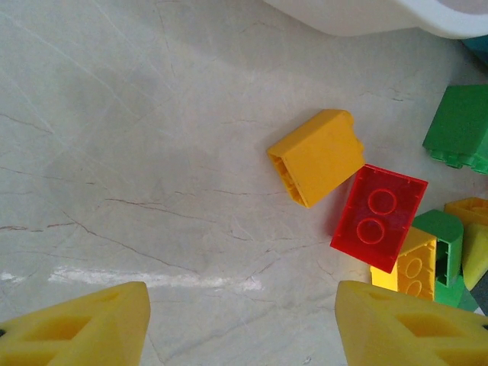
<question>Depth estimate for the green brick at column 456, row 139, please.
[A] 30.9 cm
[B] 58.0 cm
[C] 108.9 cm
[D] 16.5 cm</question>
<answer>[D] 16.5 cm</answer>
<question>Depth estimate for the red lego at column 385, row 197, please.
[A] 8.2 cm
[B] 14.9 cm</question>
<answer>[B] 14.9 cm</answer>
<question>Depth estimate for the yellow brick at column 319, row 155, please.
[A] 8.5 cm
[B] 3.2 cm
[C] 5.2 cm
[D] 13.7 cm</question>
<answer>[D] 13.7 cm</answer>
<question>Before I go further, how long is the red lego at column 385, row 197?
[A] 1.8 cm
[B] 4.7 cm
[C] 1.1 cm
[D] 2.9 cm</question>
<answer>[B] 4.7 cm</answer>
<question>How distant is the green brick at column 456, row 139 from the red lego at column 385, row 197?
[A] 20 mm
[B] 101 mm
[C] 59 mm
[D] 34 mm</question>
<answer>[C] 59 mm</answer>
